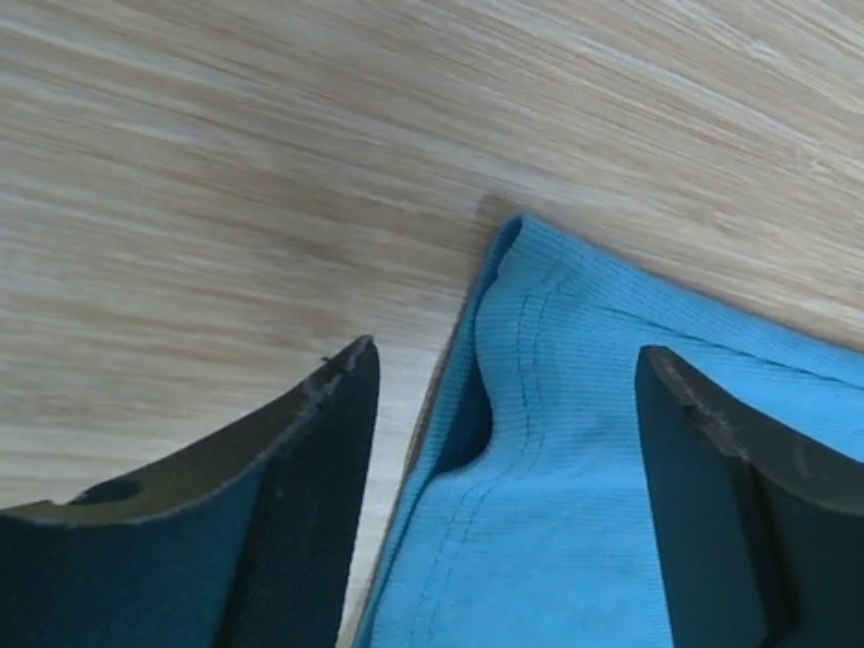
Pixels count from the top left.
depth from camera for the ribbed cloth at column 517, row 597
(Unit: centimetres) Answer: 20.1 centimeters from the camera.
